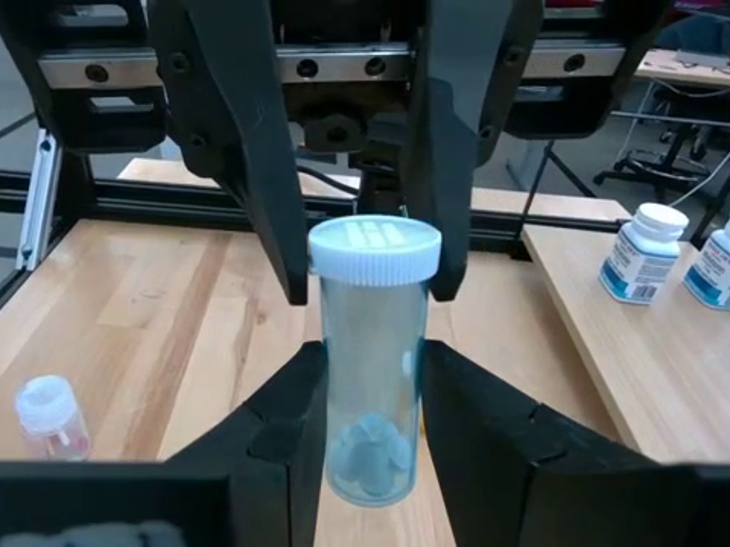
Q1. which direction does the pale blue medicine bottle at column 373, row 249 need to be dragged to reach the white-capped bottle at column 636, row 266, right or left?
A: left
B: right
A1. B

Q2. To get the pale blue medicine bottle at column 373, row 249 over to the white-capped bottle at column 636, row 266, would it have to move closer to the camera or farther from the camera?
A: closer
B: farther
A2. B

